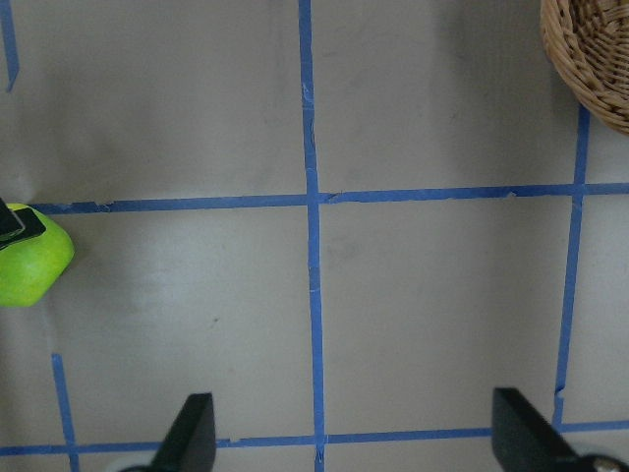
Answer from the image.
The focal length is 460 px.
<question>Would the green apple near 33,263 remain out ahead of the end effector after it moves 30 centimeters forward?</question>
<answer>No.</answer>
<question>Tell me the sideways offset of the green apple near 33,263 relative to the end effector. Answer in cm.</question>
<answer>23.0 left</answer>
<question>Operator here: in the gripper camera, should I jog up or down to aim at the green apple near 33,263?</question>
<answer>up</answer>
